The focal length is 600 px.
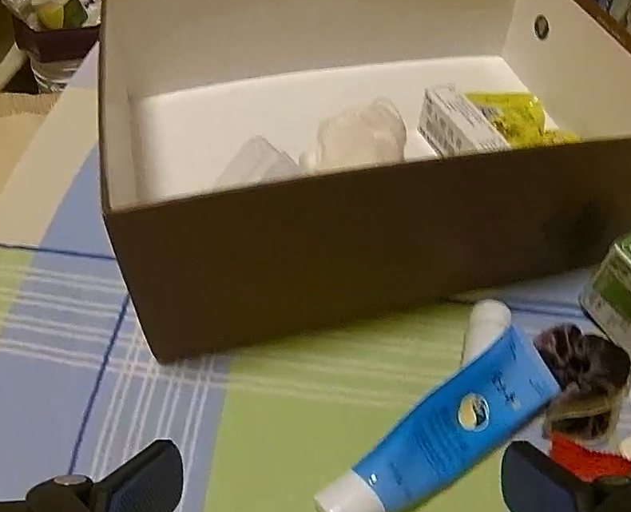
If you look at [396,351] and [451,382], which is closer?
[451,382]

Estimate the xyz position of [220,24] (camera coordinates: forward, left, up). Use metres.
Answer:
(0.427, 0.073, 0.177)

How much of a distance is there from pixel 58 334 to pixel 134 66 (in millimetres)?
222

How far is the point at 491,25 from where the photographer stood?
0.489m

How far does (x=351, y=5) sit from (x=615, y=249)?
0.276 m

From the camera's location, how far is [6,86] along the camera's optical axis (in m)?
1.069

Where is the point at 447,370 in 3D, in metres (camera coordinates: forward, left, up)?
(0.322, -0.073, -0.063)

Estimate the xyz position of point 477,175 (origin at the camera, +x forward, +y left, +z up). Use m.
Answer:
(0.262, -0.073, 0.037)

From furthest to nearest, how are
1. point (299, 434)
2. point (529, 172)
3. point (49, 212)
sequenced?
point (49, 212)
point (299, 434)
point (529, 172)

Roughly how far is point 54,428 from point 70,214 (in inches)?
6.18

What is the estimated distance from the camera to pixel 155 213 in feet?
0.755

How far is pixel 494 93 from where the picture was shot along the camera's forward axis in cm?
46.1

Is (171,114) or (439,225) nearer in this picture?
(439,225)

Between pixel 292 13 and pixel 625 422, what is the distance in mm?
371

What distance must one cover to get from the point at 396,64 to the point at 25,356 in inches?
14.81

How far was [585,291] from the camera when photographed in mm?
342

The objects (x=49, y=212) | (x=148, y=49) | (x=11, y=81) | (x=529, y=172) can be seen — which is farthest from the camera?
(x=11, y=81)

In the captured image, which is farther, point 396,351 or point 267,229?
point 396,351

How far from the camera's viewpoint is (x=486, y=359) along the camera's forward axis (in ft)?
0.951

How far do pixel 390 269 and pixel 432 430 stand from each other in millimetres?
85

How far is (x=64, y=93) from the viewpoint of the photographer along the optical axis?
0.469 meters

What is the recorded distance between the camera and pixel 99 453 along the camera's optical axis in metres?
0.280

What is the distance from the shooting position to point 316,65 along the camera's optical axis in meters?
0.482
